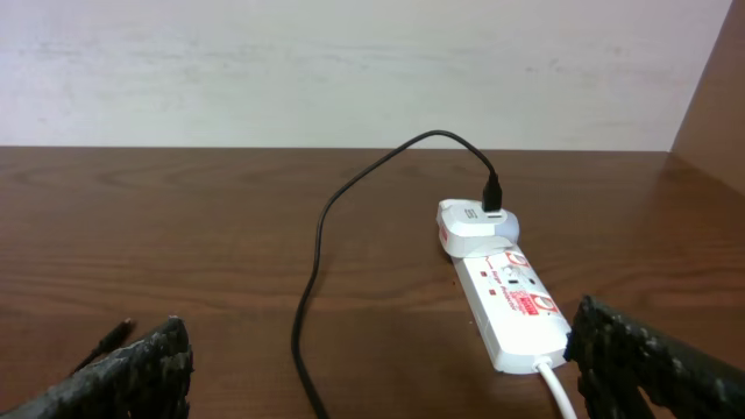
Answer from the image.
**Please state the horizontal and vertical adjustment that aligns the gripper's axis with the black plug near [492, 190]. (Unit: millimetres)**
Right 110 mm / down 55 mm

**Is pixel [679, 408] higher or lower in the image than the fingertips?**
Lower

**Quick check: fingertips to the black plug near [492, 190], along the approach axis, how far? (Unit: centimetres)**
24.3 cm

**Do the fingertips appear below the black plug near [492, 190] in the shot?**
Yes

